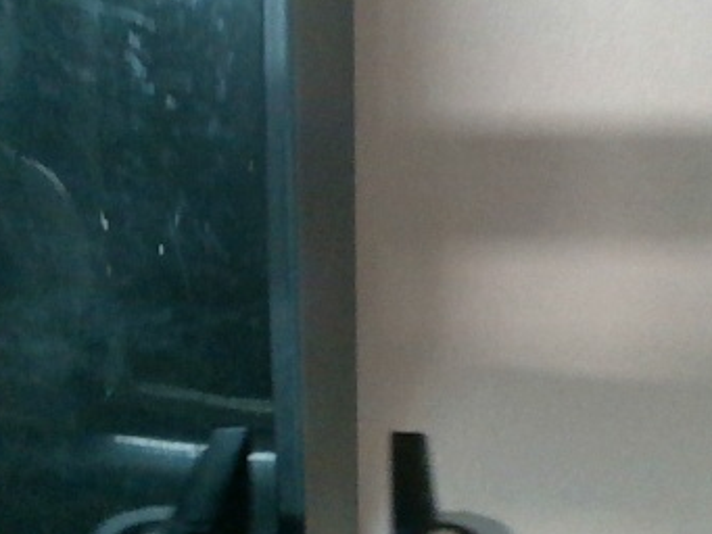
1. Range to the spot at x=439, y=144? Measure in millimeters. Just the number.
204
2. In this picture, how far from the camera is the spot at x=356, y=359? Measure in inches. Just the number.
8.5
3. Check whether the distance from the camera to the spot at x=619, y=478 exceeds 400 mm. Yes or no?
no
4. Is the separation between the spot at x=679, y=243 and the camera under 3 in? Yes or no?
no
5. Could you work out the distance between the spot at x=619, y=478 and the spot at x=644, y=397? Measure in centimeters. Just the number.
2.5
